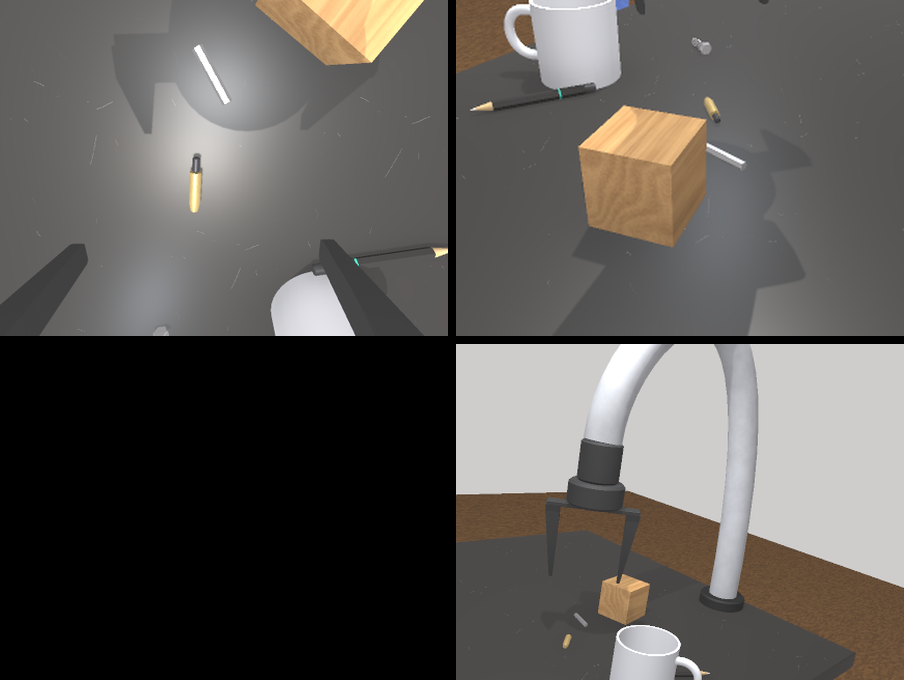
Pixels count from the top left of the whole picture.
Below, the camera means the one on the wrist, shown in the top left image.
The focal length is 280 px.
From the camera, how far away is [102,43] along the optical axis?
176 mm

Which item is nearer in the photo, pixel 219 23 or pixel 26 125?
pixel 219 23

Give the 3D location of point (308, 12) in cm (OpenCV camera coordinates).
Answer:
(3.8, -7.0, 12.4)

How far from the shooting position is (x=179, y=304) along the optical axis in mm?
248

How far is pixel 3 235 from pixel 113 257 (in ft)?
0.291

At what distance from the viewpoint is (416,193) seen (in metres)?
0.212

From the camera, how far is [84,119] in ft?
0.631

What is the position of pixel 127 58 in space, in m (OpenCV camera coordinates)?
(-0.063, -0.071, 0.179)

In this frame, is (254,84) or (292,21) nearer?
(292,21)

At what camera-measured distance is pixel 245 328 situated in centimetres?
25.7

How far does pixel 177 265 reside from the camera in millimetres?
234

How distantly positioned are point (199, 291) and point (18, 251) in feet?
0.506

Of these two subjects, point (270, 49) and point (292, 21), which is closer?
point (292, 21)

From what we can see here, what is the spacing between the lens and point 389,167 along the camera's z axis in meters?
0.205

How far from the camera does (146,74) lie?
0.183 meters

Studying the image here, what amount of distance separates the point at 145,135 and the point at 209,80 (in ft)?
0.196

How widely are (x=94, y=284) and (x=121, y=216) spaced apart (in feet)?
0.239
